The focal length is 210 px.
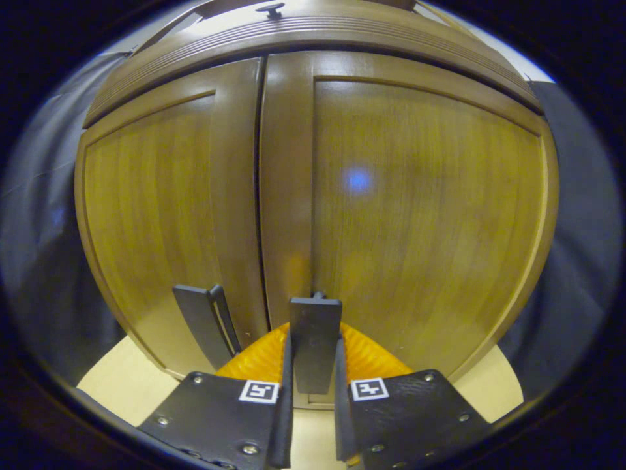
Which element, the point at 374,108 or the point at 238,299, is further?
the point at 238,299

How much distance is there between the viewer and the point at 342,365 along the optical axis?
0.259 ft

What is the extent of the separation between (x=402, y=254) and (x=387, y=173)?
0.061 metres

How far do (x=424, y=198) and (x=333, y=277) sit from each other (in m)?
0.084

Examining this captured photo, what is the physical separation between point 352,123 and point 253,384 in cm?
14.9

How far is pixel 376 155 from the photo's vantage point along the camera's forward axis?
0.351 feet

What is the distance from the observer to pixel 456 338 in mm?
157

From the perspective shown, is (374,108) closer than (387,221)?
Yes

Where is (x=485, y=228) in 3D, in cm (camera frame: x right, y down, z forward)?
(12.5, -0.7, 11.4)

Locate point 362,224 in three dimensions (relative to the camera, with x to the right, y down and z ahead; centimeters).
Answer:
(3.1, -0.8, 12.6)

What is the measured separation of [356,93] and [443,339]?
243 mm

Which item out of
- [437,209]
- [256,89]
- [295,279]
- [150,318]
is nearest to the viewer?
[256,89]

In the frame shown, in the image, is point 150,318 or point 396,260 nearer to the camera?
point 396,260

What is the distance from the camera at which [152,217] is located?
13.5 cm

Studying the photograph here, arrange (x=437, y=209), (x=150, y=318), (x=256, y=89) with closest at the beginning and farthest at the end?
(x=256, y=89) → (x=437, y=209) → (x=150, y=318)

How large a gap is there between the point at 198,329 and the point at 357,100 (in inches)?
7.76

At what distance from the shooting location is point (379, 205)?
0.120m

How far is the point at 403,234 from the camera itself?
126 millimetres

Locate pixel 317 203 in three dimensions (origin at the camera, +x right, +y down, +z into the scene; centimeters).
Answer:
(0.3, -2.2, 12.5)

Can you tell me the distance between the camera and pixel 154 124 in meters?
0.103

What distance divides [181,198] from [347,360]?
15.8cm

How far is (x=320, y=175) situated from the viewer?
118 millimetres

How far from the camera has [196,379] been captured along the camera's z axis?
5.4cm
